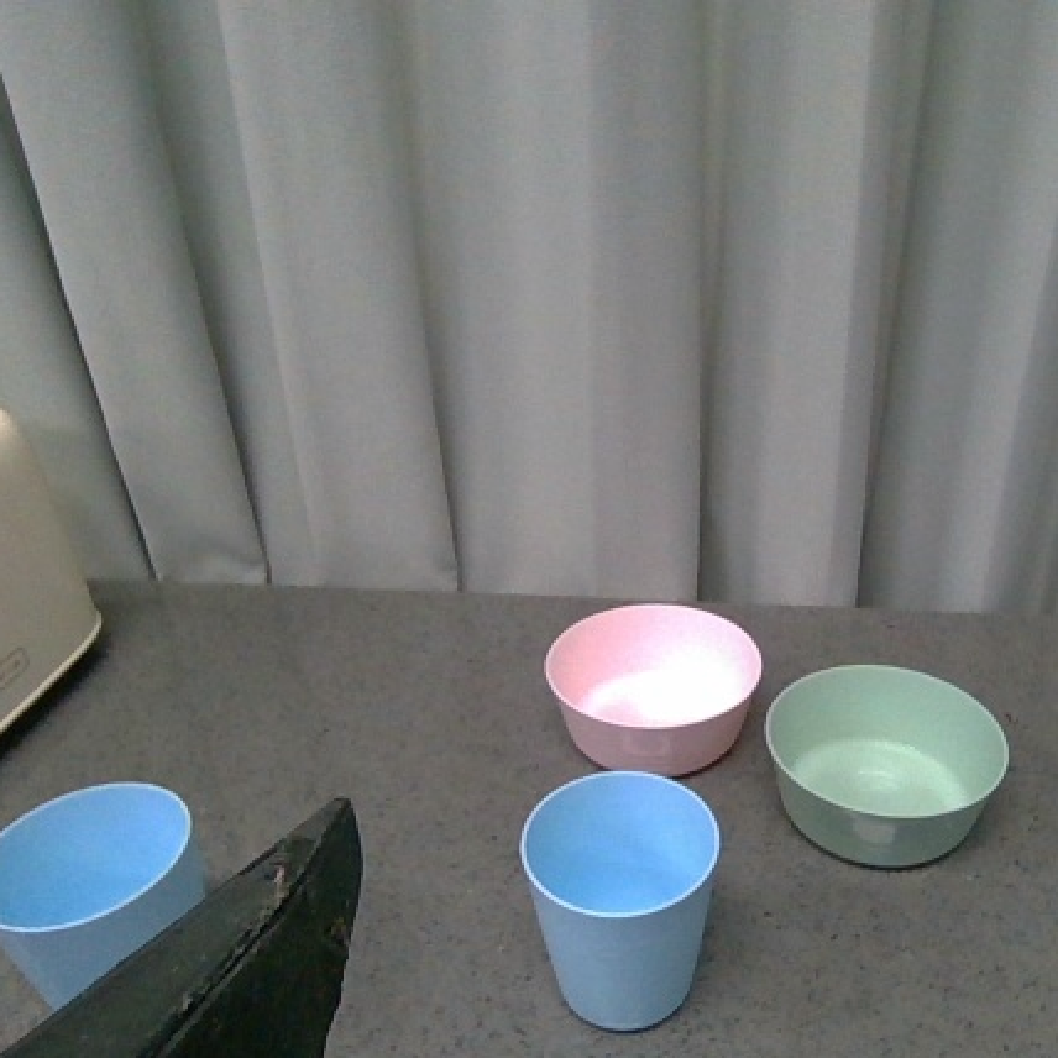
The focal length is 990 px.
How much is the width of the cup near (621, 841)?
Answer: Around 6.4 cm.
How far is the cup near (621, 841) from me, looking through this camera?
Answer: Around 42.6 cm.
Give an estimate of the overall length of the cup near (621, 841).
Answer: Around 10.2 cm.
